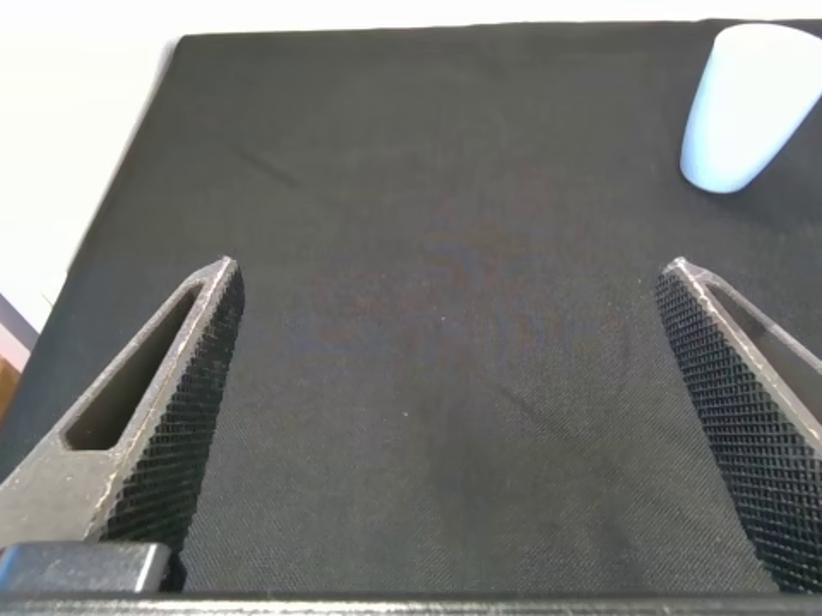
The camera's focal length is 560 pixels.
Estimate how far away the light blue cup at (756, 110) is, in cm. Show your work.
Actual span ≈ 7.2 cm
Opposite edges: (705, 74), (790, 134)
Apparent span = sqrt((790 - 705)^2 + (134 - 74)^2) = 104 px
Depth = focal length * actual span / apparent span = 560 * 7.2 / 104 = 38.8 cm
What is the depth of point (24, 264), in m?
0.529
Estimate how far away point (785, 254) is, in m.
0.393
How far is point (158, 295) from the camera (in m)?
0.376
